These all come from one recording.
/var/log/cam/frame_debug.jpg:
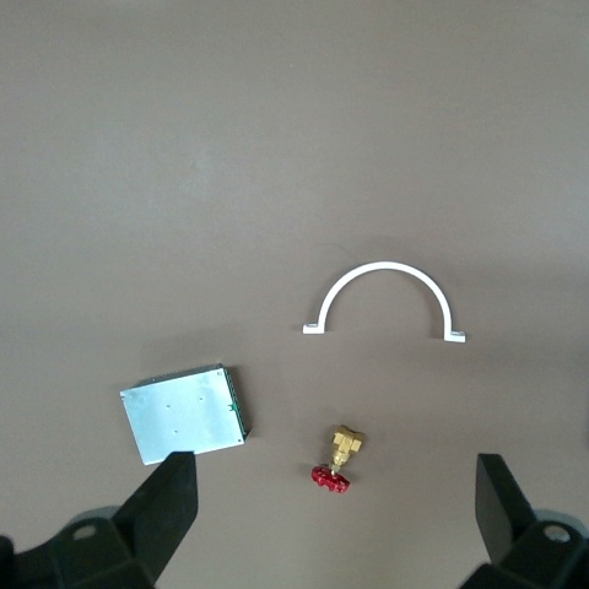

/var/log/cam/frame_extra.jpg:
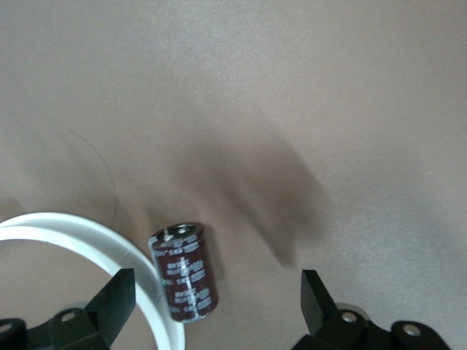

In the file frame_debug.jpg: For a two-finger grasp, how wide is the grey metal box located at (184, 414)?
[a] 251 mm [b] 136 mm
[b]
